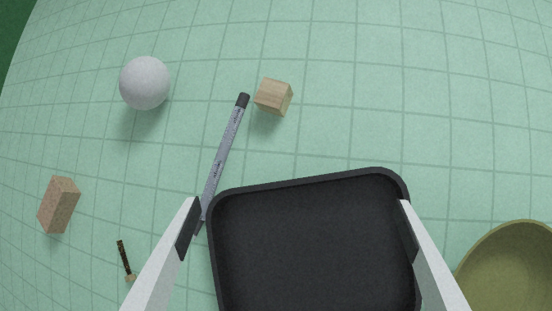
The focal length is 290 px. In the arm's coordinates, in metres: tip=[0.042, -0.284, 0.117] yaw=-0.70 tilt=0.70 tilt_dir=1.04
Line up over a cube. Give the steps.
Cube: at (273, 96)
Spot straight below the gripper: (320, 206)
Offset right in the image ≈ -0.037 m
Offset up in the image ≈ 0.093 m
Image right, in the arm's axes = (cos(yaw), sin(yaw)) = (cos(-0.70), sin(-0.70)) = (0.765, -0.644)
Image up, in the arm's axes = (-sin(yaw), cos(yaw)) = (0.644, 0.765)
Move = offset right * image right + offset up * image up = -0.037 * (0.765, -0.644) + 0.093 * (0.644, 0.765) = (0.032, 0.095) m
Target = tip + move = (0.042, -0.284) + (0.032, 0.095) = (0.074, -0.189) m
Length of the move = sqrt(0.032^2 + 0.095^2) = 0.100 m
Lined up before the move (within 0.02 m)? 0.100 >= 0.02, so no
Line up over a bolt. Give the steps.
Bolt: at (125, 262)
Spot straight below the gripper: (320, 206)
Offset right in the image ≈ -0.204 m
Offset up in the image ≈ -0.068 m
Image right, in the arm's axes = (cos(yaw), sin(yaw)) = (cos(-0.70), sin(-0.70)) = (0.765, -0.644)
Image up, in the arm's axes = (-sin(yaw), cos(yaw)) = (0.644, 0.765)
Move = offset right * image right + offset up * image up = -0.204 * (0.765, -0.644) + (-0.068) * (0.644, 0.765) = (-0.200, 0.079) m
Target = tip + move = (0.042, -0.284) + (-0.200, 0.079) = (-0.158, -0.205) m
Length of the move = sqrt((-0.200)^2 + 0.079^2) = 0.215 m
Lined up before the move (within 0.02 m)? 0.215 >= 0.02, so no
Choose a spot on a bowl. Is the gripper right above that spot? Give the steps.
Bowl: at (516, 285)
Spot straight below the gripper: (320, 206)
Offset right in the image ≈ 0.194 m
Offset up in the image ≈ -0.084 m
Image right, in the arm's axes = (cos(yaw), sin(yaw)) = (cos(-0.70), sin(-0.70)) = (0.765, -0.644)
Image up, in the arm's axes = (-sin(yaw), cos(yaw)) = (0.644, 0.765)
Move = offset right * image right + offset up * image up = 0.194 * (0.765, -0.644) + (-0.084) * (0.644, 0.765) = (0.094, -0.189) m
Target = tip + move = (0.042, -0.284) + (0.094, -0.189) = (0.136, -0.473) m
Length of the move = sqrt(0.094^2 + (-0.189)^2) = 0.211 m
Lined up (within 0.02 m)? 0.211 >= 0.02, so no
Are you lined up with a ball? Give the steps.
Ball: at (144, 83)
Spot straight below the gripper: (320, 206)
Offset right in the image ≈ -0.160 m
Offset up in the image ≈ 0.108 m
Image right, in the arm's axes = (cos(yaw), sin(yaw)) = (cos(-0.70), sin(-0.70)) = (0.765, -0.644)
Image up, in the arm's axes = (-sin(yaw), cos(yaw)) = (0.644, 0.765)
Move = offset right * image right + offset up * image up = -0.160 * (0.765, -0.644) + 0.108 * (0.644, 0.765) = (-0.053, 0.186) m
Target = tip + move = (0.042, -0.284) + (-0.053, 0.186) = (-0.011, -0.098) m
Length of the move = sqrt((-0.053)^2 + 0.186^2) = 0.193 m
Lined up (within 0.02 m)? 0.193 >= 0.02, so no
